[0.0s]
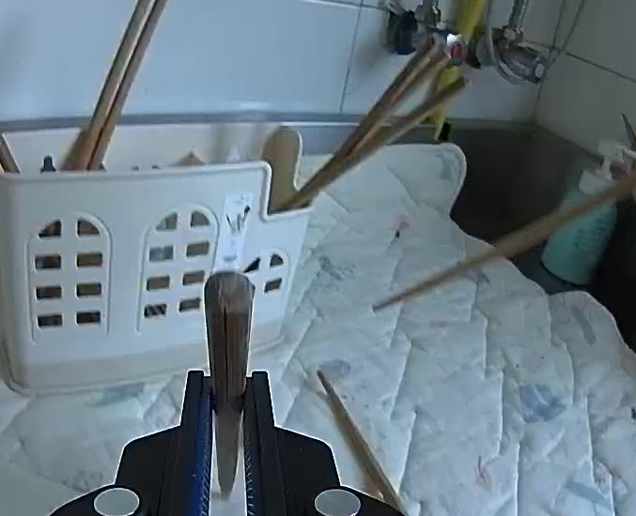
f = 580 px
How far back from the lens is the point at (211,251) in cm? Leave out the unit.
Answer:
32.6
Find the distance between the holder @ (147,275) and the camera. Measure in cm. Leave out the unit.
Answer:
30.9
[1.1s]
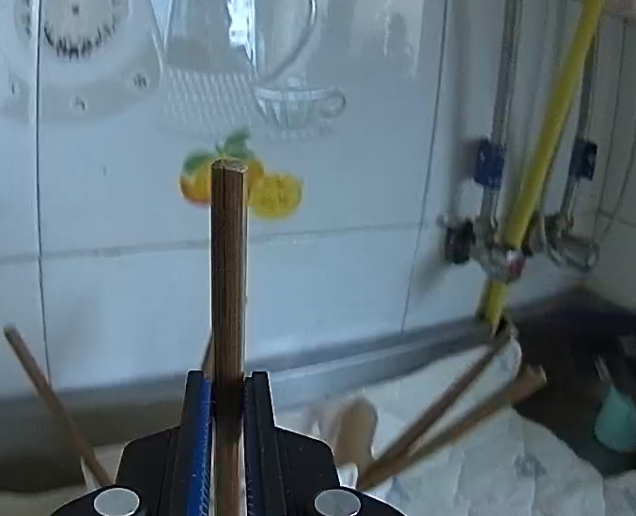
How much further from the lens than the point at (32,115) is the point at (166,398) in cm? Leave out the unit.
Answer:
10.1
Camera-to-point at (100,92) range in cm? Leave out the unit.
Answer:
34.2
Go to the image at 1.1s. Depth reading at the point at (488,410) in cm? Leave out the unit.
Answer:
32.8
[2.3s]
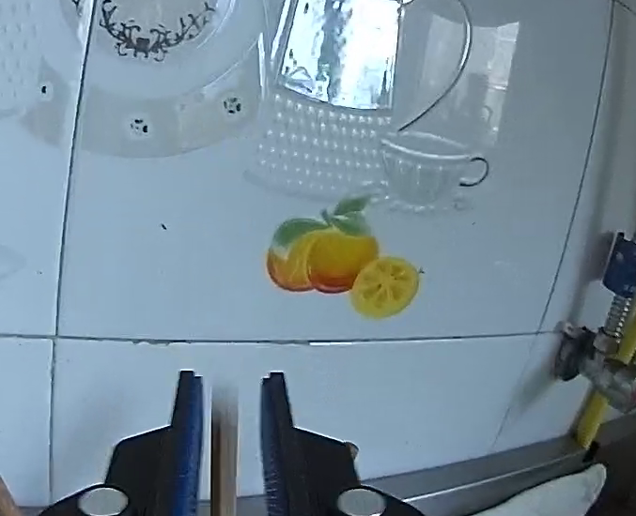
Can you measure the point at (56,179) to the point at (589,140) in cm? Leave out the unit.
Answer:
34.3
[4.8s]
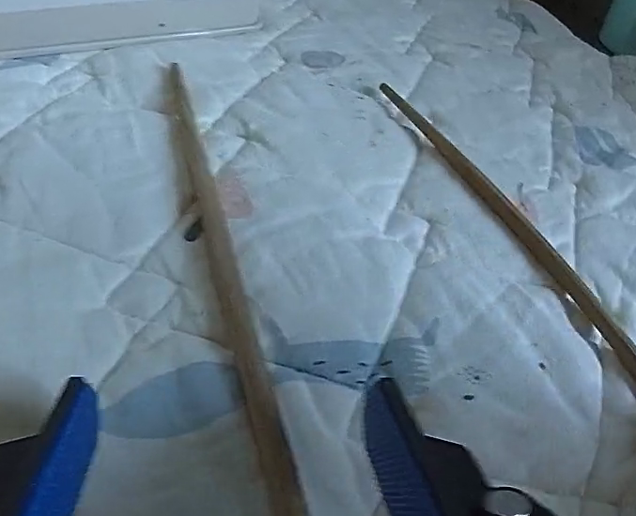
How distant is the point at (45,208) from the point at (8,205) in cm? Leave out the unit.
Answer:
1.3
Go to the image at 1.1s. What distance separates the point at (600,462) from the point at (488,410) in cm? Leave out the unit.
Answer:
36.1
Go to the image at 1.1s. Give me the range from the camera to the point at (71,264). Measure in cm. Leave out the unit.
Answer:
37.0
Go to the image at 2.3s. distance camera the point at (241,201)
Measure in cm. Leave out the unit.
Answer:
27.0
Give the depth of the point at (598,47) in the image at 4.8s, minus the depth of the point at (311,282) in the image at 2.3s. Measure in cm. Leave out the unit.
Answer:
17.4
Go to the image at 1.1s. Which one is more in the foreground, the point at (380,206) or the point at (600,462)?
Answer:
point at (380,206)
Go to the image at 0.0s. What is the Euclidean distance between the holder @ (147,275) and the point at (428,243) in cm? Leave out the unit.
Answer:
36.3
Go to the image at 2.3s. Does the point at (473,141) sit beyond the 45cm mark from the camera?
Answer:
Nope
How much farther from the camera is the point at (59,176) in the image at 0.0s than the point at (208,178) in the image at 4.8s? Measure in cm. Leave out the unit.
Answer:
5.8
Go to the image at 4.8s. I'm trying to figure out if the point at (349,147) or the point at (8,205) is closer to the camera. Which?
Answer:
point at (8,205)
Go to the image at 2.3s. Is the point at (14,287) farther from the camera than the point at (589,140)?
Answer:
Nope
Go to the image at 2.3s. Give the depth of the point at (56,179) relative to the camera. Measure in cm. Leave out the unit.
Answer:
22.6
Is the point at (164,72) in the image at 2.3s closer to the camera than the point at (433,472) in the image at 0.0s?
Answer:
Yep
